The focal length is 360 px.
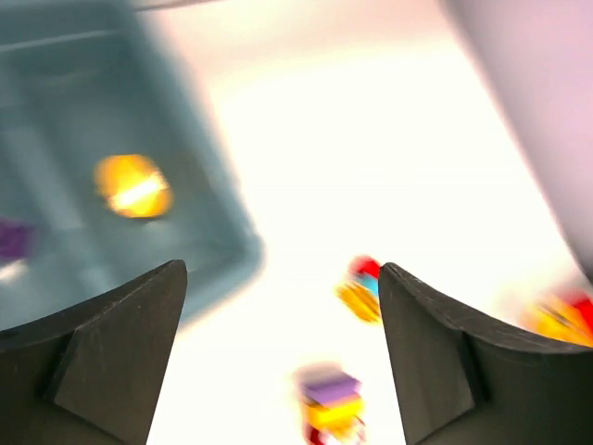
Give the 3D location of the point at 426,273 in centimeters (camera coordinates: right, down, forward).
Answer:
(19.7, 6.7, 53.1)

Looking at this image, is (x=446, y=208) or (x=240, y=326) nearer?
(x=240, y=326)

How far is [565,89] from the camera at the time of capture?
0.623 meters

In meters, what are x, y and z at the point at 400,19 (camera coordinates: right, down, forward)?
(0.186, -0.358, 0.617)

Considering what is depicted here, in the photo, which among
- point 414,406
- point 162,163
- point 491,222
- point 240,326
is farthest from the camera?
point 491,222

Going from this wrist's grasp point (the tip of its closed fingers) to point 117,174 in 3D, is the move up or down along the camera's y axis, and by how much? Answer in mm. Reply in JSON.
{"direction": "up", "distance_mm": 67}

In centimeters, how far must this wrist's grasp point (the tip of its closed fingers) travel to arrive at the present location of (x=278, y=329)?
28.7

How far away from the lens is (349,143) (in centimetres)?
51.6

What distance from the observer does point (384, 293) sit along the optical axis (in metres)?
0.138

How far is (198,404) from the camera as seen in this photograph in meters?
0.366

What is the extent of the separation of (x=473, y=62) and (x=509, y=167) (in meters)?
0.212

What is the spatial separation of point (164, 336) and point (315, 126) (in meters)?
0.417

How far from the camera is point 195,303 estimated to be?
29.6 cm

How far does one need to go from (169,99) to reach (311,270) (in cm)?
25.1

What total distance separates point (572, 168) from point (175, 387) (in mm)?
767

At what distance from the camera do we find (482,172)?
632 mm

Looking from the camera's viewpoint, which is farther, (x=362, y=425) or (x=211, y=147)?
(x=362, y=425)

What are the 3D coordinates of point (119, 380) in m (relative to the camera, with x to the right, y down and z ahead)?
(-0.045, 0.040, 0.094)

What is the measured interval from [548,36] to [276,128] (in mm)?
513

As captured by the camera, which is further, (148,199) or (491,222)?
(491,222)

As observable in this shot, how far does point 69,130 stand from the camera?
1.154ft

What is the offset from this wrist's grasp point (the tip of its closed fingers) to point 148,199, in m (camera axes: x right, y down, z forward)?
(-0.131, -0.044, 0.192)

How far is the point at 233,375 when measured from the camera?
38.6 centimetres

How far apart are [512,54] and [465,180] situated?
26.7 centimetres

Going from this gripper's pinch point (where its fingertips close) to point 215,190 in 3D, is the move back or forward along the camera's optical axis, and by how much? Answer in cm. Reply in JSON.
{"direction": "forward", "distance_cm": 17.2}

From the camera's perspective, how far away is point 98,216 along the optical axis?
351 mm

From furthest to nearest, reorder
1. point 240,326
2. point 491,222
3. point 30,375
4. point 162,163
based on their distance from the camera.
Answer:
point 491,222 > point 240,326 > point 162,163 > point 30,375
